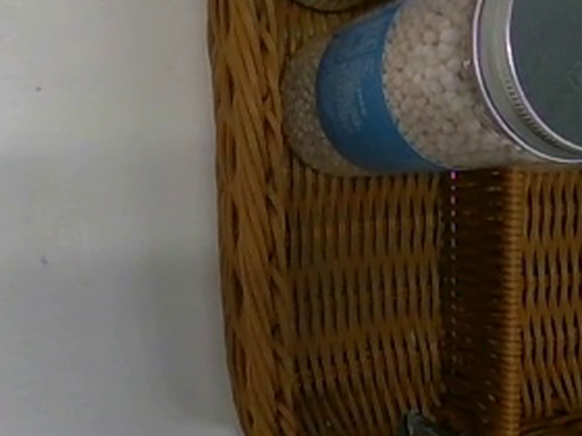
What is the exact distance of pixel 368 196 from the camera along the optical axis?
1.168ft

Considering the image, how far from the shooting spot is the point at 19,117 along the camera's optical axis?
1.014 feet

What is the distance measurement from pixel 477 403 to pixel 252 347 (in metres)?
0.112

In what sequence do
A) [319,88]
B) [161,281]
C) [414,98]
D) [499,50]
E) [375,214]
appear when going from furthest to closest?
[375,214] > [161,281] > [319,88] > [414,98] > [499,50]

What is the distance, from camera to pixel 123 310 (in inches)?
12.76

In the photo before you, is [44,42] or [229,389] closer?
[44,42]

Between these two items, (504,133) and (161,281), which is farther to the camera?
(161,281)

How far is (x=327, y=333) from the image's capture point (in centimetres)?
34.9

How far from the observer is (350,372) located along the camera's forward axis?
35.3cm

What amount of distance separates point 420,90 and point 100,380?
0.171m

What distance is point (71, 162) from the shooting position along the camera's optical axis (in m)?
0.316

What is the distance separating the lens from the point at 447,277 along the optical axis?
0.366m

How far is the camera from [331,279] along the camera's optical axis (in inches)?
13.84

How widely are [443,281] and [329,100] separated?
0.394 feet

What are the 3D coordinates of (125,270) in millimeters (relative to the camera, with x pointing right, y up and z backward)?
(-67, -21, -324)

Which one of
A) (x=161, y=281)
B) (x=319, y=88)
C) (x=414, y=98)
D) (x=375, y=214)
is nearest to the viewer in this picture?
(x=414, y=98)

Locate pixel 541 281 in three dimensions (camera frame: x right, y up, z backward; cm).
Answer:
(11.2, -3.0, -38.6)

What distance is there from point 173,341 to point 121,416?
0.123 ft

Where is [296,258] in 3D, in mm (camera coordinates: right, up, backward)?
(2, -17, -345)

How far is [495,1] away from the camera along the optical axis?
0.206 metres

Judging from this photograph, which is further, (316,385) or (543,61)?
(316,385)

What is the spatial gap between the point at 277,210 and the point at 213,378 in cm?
9.2

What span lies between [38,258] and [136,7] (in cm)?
10.5
